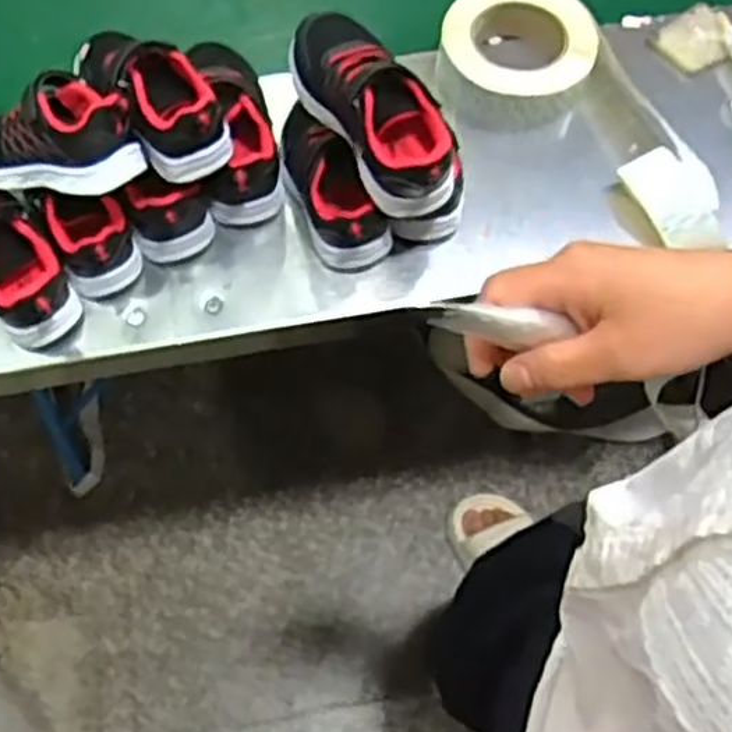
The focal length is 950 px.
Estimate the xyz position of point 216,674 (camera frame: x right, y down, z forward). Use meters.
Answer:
(-0.197, 0.395, 1.279)

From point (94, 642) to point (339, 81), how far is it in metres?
0.91

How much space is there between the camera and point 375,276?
29.09 inches

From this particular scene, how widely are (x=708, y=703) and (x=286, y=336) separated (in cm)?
52.5

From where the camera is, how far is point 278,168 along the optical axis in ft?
2.39

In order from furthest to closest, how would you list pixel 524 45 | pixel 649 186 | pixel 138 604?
pixel 138 604 > pixel 524 45 > pixel 649 186

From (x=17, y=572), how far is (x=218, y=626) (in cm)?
28.3

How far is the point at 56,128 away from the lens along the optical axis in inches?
24.25

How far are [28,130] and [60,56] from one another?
0.28 m

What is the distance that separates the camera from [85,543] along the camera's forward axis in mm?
1334

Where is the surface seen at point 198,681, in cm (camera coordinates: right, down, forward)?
(-22.0, 40.3, 127.4)

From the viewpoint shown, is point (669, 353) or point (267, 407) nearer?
point (669, 353)

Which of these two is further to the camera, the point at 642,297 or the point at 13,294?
the point at 13,294

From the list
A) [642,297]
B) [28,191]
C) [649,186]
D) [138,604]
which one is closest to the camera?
[642,297]

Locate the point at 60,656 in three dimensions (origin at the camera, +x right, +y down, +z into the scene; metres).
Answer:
(-0.402, 0.376, 1.263)

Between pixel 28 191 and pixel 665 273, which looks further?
pixel 28 191

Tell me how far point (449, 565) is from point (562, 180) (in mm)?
699

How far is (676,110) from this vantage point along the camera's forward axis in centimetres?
79.0

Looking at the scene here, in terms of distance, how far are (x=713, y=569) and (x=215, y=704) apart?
3.634ft

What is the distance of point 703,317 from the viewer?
1.362 ft

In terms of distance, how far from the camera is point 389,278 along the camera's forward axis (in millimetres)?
742

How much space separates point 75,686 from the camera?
122.6 centimetres

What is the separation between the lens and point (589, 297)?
0.42 metres
